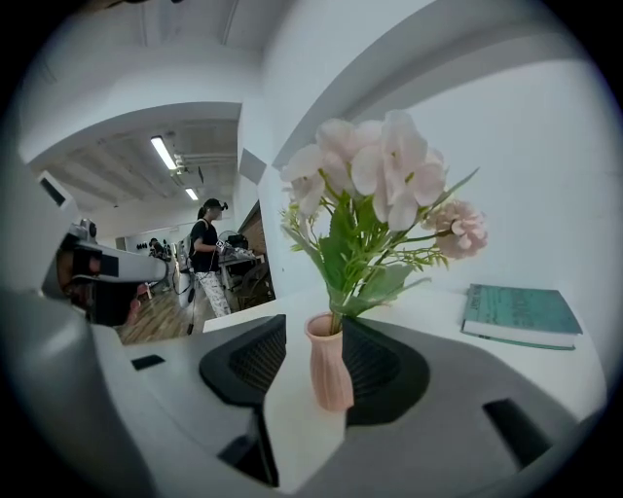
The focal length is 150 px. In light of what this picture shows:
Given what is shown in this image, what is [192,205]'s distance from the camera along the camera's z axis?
3919 mm

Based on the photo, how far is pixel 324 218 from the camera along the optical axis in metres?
0.79

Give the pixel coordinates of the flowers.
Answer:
(375, 185)

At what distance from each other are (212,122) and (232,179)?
7.801 ft

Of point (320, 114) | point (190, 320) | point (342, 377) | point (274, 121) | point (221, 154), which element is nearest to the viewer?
point (342, 377)

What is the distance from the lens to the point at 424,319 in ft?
0.85

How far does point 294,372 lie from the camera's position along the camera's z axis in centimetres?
20.1

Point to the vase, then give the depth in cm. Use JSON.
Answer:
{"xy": [331, 362], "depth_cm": 13.3}

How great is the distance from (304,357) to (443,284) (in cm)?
42.6

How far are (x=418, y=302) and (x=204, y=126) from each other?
3458mm

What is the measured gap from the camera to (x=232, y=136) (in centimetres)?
231.6

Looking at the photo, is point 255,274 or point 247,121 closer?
point 247,121

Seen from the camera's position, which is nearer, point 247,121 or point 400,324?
point 400,324

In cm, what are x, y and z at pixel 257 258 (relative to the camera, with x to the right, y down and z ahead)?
(-88.9, 21.8, 226.4)

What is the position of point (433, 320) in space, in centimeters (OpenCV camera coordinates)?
(26.4, 16.6, 24.5)

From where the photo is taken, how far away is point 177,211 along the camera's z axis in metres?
3.73

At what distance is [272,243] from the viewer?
3.566 ft

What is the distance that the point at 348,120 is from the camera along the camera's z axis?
1.702ft

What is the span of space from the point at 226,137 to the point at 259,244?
90.33 inches
